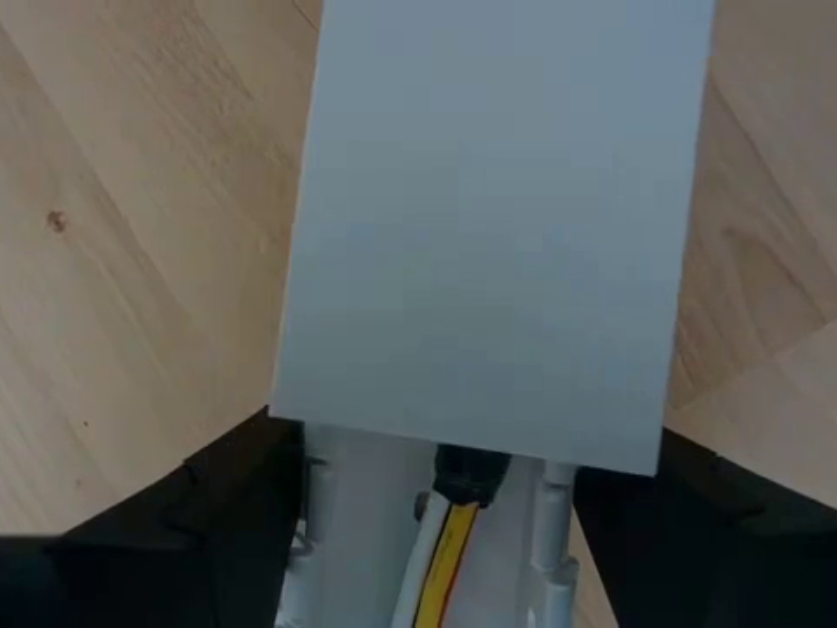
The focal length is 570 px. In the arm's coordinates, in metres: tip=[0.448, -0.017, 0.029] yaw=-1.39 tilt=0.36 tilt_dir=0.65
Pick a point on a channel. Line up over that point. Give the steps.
Channel: pixel (314, 525)
Where the gripper would land: (431, 418)
Gap right in the picture ≈ -0.018 m
Gap up in the picture ≈ -0.015 m
Picture right, in the arm's axes = (cos(yaw), sin(yaw)) = (cos(-1.39), sin(-1.39)) = (0.180, -0.984)
Picture up, in the arm's axes = (-sin(yaw), cos(yaw)) = (0.984, 0.180)
Move = gap right * picture right + gap up * picture up = -0.018 * (0.180, -0.984) + (-0.015) * (0.984, 0.180) = (-0.018, 0.015) m
Goal = tip + move = (0.448, -0.017) + (-0.018, 0.015) = (0.430, -0.002) m
Distance to move = sqrt((-0.018)^2 + 0.015^2) = 0.023 m
Lined up before moving (within 0.02 m)? 0.023 >= 0.02, so no
